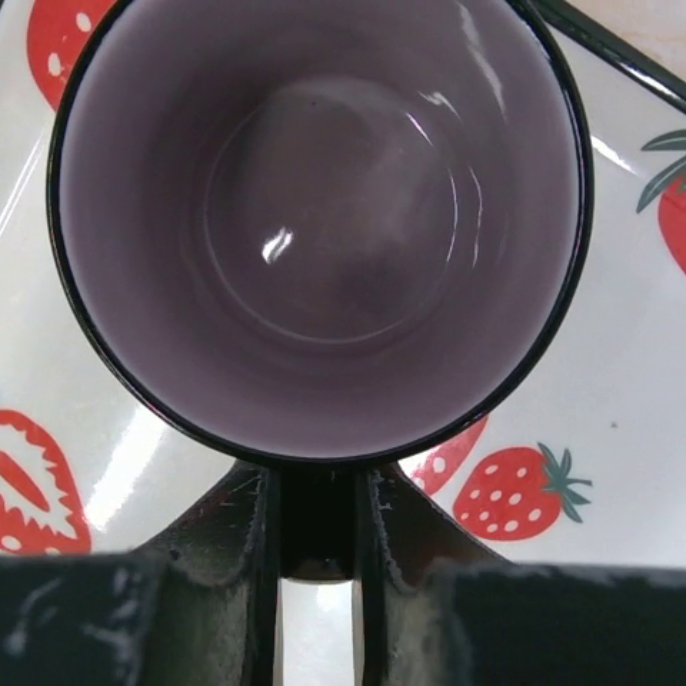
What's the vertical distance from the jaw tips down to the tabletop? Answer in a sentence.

The drop is 4.8 centimetres.

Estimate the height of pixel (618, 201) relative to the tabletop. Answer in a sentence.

It's 0.0 centimetres up.

